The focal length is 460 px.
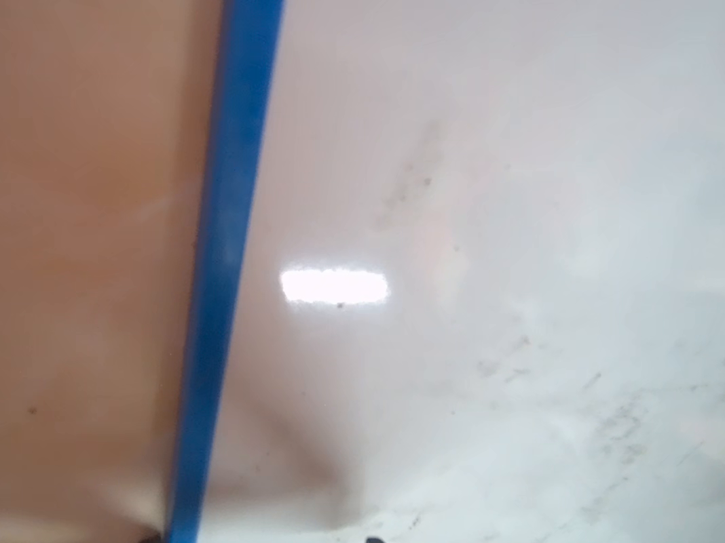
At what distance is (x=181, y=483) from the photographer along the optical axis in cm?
7.7

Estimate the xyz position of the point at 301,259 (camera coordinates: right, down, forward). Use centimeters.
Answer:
(-0.9, -0.1, 6.5)

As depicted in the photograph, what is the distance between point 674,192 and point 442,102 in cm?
5.2

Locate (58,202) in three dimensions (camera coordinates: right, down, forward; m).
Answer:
(-0.036, -0.008, 0.048)

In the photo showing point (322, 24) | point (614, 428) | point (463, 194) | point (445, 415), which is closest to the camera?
point (322, 24)

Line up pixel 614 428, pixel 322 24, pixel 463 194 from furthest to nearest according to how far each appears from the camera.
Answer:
1. pixel 614 428
2. pixel 463 194
3. pixel 322 24

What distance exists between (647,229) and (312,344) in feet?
0.207

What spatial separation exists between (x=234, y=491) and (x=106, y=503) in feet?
0.078

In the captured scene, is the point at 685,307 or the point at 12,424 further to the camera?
the point at 685,307

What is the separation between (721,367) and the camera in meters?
0.133

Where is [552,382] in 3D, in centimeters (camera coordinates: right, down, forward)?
(3.8, 2.2, 10.6)

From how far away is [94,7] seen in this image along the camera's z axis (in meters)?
0.042

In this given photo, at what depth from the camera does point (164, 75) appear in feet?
0.156

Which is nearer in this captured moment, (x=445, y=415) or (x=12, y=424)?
(x=12, y=424)

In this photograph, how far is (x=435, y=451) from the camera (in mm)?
103

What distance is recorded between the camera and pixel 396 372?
3.37 inches

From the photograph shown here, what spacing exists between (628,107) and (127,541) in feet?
0.363

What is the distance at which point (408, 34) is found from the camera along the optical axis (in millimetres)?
57

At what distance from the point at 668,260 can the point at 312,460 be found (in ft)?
0.252

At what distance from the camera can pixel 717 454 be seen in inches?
6.46

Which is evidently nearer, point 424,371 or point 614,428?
point 424,371

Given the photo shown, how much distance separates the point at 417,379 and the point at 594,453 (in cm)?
6.8

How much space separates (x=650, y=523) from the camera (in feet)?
0.580
